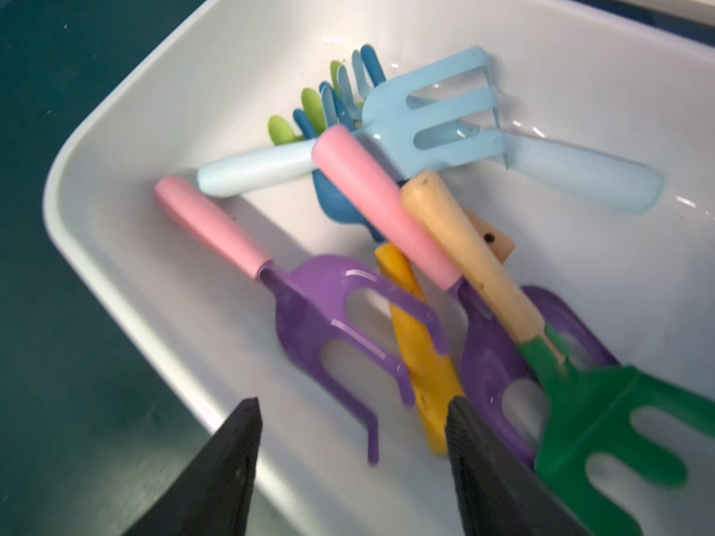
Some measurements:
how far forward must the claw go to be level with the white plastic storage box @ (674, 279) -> The white plastic storage box @ (674, 279) is 9.0 centimeters ahead.
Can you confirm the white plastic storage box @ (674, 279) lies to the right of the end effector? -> Yes
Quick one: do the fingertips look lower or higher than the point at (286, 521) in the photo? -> The fingertips are higher in the photo.
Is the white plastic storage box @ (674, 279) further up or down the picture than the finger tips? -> In the picture, the white plastic storage box @ (674, 279) appears further up.
